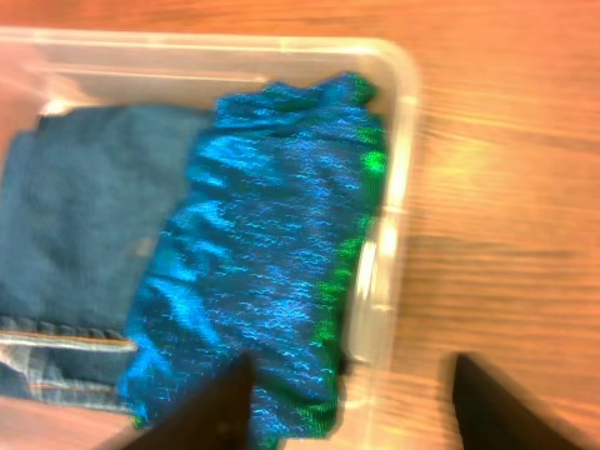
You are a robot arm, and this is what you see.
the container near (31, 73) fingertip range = 371 mm
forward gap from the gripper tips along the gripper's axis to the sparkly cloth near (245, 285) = 136 mm
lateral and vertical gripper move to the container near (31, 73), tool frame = left by 255 mm / up by 47 mm
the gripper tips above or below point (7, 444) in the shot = above
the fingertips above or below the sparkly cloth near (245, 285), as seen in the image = below
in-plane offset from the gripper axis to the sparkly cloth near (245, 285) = left by 65 mm / down by 65 mm
